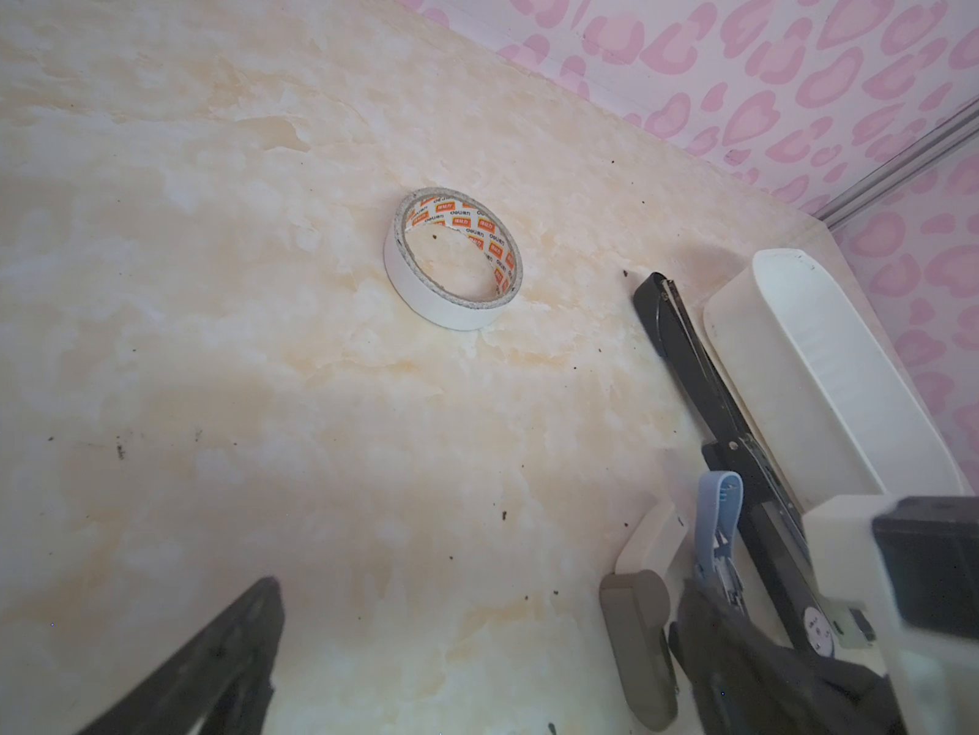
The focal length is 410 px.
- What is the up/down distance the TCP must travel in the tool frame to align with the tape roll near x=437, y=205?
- 2.1 in up
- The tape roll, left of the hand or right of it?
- Left
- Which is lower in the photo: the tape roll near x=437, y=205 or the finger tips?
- The finger tips
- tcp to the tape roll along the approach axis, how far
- ~9.4 in
